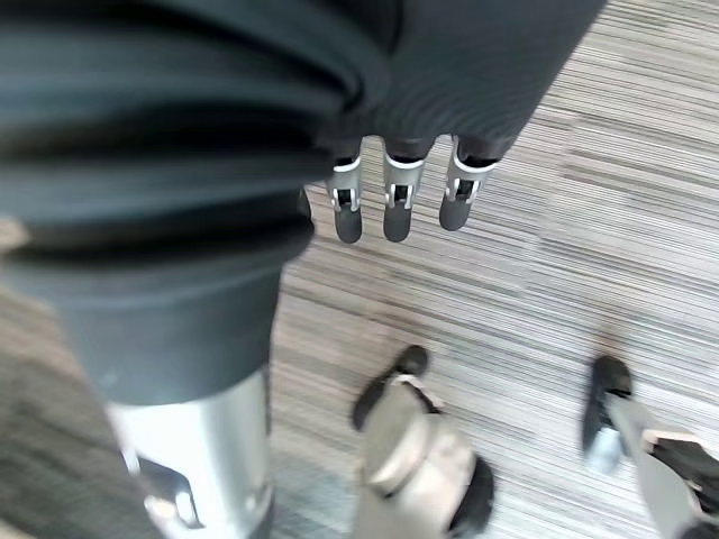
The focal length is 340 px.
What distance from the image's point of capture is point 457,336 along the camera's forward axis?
607 millimetres

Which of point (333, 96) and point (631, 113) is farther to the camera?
point (631, 113)

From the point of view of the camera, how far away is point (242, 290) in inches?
2.57

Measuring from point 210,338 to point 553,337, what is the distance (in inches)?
25.18

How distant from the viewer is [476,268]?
0.59 m

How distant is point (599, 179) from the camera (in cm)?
56.5

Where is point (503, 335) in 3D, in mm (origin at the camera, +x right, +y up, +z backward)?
(268, -92, -593)

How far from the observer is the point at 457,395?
61.2 centimetres

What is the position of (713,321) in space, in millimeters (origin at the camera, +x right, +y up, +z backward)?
(587, -63, -537)

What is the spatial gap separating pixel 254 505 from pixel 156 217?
85 mm

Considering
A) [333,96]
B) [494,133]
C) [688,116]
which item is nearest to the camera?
[333,96]

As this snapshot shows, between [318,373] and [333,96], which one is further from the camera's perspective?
[318,373]

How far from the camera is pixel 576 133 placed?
0.56m

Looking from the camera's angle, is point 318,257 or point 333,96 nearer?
point 333,96

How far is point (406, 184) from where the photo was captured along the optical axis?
0.16 meters

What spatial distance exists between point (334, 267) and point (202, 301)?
0.58 m

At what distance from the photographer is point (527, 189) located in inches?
22.82

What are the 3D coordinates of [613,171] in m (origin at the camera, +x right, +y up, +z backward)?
(0.436, 0.184, -0.560)

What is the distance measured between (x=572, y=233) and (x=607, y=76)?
25.7 centimetres

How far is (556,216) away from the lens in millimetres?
579

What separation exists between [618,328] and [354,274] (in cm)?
45.4

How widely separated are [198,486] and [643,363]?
71.2 cm

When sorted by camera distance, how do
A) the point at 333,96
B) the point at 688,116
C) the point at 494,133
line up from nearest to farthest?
the point at 333,96
the point at 494,133
the point at 688,116
